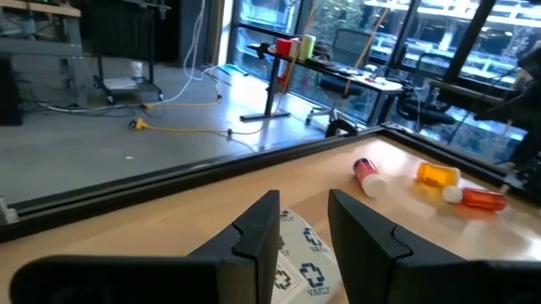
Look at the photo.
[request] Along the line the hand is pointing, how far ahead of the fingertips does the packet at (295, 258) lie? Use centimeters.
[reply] Along the gripper's pointing direction, the packet at (295, 258) lies ahead of the fingertips by 12 cm.
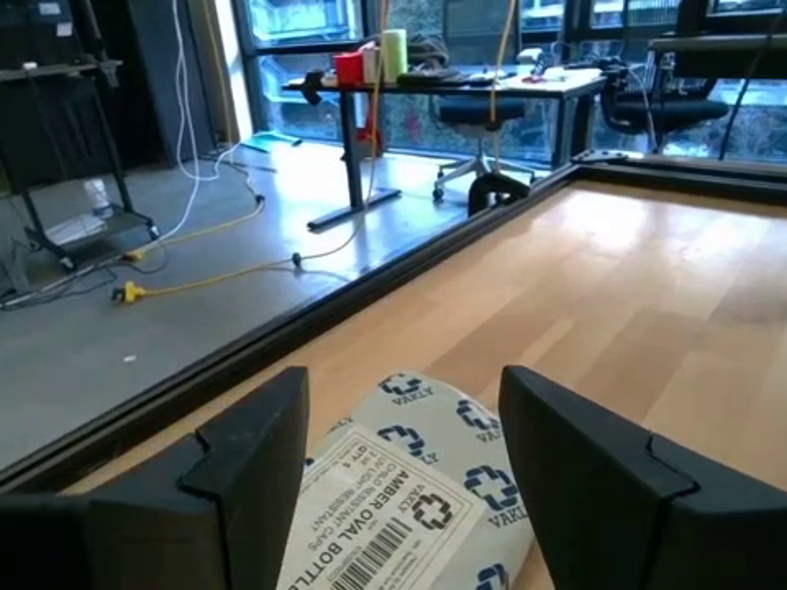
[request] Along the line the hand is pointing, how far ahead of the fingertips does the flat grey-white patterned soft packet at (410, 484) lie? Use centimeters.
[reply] Along the gripper's pointing direction, the flat grey-white patterned soft packet at (410, 484) lies ahead of the fingertips by 11 cm.
